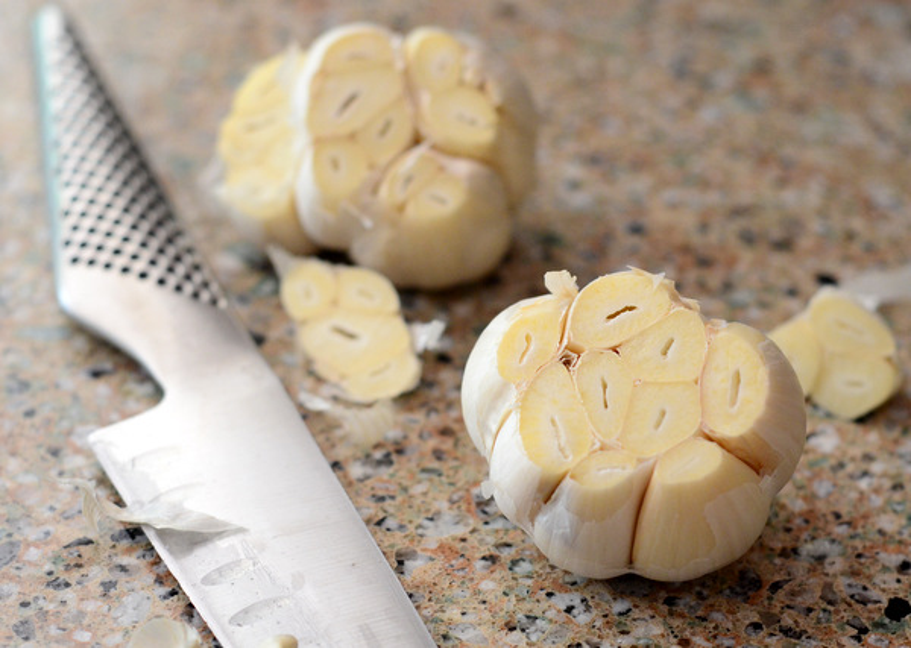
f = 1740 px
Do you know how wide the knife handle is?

Approx. 2.7 centimetres.

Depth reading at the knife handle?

Approx. 37.7 centimetres.

